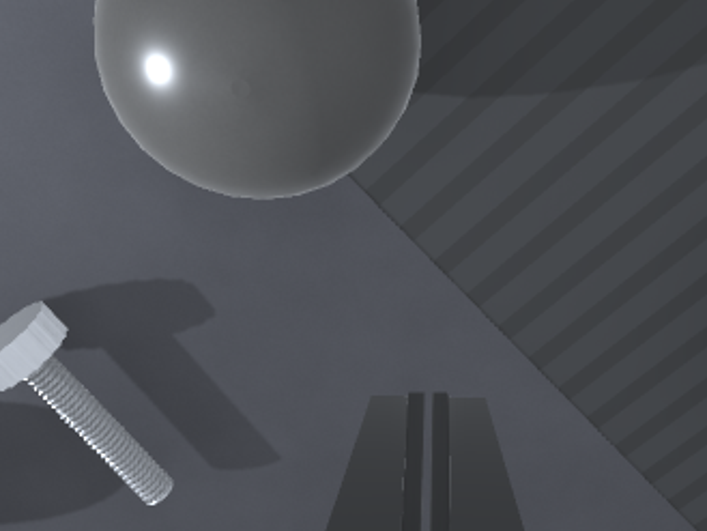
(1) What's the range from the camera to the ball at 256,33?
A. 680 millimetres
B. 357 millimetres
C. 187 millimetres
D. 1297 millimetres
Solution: C. 187 millimetres
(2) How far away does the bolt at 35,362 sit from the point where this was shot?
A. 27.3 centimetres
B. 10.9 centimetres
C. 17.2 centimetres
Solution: A. 27.3 centimetres
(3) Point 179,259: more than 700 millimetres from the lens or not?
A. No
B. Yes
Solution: A. No
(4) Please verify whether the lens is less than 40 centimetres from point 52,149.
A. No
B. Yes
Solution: B. Yes
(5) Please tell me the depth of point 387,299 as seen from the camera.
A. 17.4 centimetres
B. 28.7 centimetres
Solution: B. 28.7 centimetres
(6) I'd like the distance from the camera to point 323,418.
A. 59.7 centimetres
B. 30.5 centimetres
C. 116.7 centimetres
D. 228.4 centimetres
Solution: B. 30.5 centimetres
